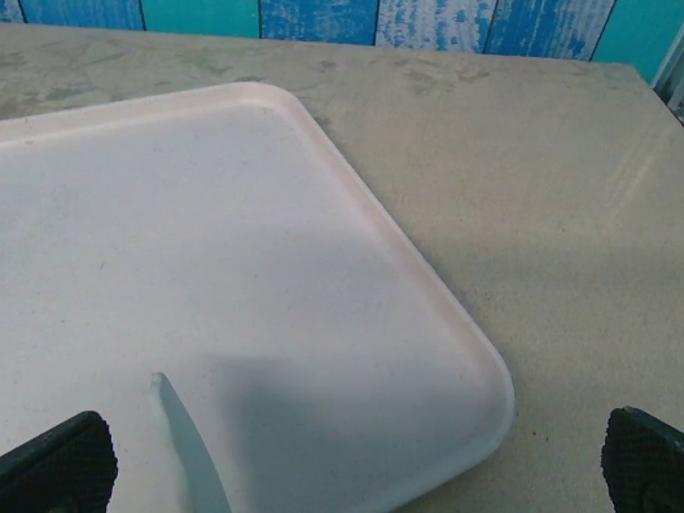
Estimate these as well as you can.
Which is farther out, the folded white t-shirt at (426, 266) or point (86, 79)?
Not in frame
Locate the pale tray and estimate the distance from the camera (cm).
(196, 214), 26.0 cm
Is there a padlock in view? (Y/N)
N
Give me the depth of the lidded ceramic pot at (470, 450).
Not in view
